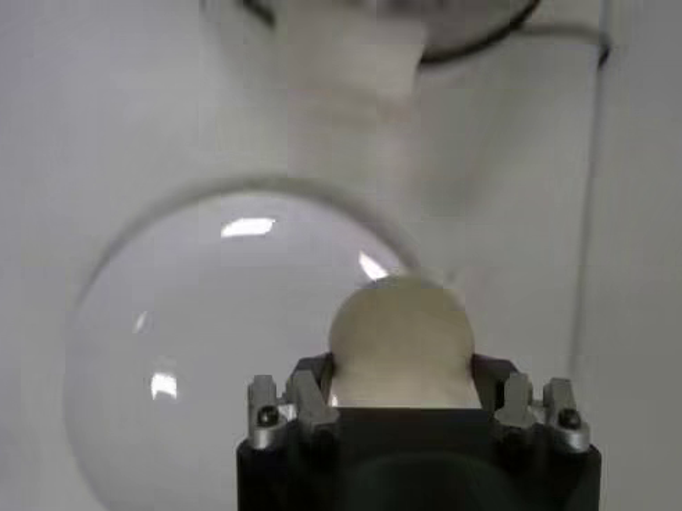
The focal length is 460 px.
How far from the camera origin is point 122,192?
428 mm

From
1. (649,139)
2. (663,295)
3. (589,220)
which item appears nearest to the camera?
(663,295)

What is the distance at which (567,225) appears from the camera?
499 mm

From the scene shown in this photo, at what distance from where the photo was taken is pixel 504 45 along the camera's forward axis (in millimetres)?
496

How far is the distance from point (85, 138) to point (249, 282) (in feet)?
0.635

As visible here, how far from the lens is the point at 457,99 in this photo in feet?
1.589

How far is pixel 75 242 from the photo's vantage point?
16.55 inches

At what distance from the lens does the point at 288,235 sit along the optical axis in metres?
0.442

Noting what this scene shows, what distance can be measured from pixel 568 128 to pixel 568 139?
0.043 ft

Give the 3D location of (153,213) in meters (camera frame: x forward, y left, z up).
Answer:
(0.432, 0.170, 0.039)

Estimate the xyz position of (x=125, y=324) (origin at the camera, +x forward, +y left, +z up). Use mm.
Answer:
(417, 189, -61)

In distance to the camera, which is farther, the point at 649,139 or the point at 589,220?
the point at 589,220

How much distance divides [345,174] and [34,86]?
28.4 centimetres

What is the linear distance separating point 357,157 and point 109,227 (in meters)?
0.239

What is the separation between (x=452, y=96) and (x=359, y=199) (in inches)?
6.11

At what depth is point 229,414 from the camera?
1.402ft

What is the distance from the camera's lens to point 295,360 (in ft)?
1.442

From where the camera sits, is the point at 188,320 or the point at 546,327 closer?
the point at 188,320

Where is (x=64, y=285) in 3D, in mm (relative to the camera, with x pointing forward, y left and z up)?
(417, 240, -26)

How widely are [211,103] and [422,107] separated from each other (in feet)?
0.695

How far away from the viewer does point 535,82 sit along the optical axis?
50.0 centimetres

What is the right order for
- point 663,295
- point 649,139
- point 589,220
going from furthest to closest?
point 589,220 > point 649,139 > point 663,295

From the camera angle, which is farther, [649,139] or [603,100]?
[603,100]
